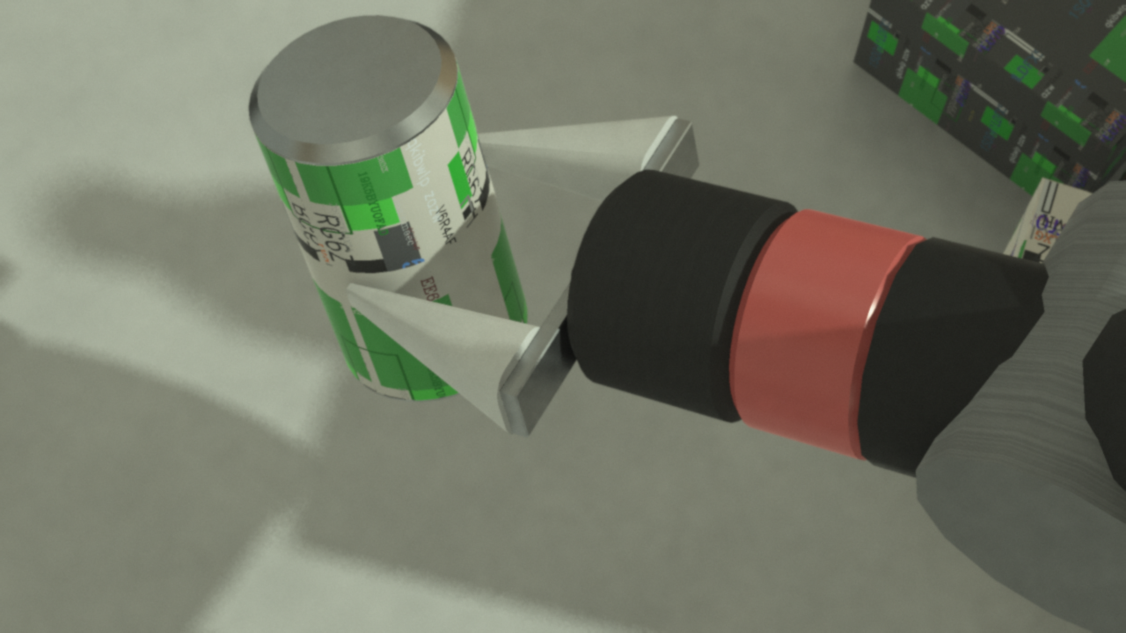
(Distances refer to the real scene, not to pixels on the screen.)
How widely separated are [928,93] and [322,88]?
0.395m

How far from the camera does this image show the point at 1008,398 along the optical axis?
0.532 metres

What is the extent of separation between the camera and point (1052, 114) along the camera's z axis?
2.857 feet

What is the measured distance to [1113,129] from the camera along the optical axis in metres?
0.862

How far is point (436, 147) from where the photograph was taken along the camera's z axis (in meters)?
0.613

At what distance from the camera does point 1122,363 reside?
0.502m

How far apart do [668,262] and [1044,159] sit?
1.209ft

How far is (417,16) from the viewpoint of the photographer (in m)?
0.966

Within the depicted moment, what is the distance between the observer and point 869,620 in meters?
0.857

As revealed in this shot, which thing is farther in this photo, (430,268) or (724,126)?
(724,126)

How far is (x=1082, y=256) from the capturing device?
1.807ft

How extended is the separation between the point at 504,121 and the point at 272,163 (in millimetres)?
335

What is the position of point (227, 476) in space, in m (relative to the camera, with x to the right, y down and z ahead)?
(-0.145, 0.069, 0.879)

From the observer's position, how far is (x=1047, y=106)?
2.851 ft

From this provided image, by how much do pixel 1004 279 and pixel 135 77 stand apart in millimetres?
519

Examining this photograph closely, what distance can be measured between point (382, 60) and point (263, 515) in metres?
0.307

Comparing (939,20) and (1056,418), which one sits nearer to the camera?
(1056,418)

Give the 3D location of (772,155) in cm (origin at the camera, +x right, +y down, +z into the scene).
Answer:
(9.7, -7.5, 94.0)

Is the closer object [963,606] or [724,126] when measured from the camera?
[963,606]

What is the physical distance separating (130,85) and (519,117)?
0.601ft

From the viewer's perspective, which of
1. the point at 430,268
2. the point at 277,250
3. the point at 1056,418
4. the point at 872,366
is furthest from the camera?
the point at 277,250

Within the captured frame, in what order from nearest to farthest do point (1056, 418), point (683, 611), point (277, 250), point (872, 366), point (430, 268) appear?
point (1056, 418) < point (872, 366) < point (430, 268) < point (683, 611) < point (277, 250)

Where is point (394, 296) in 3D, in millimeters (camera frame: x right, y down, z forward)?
(-53, -6, 632)
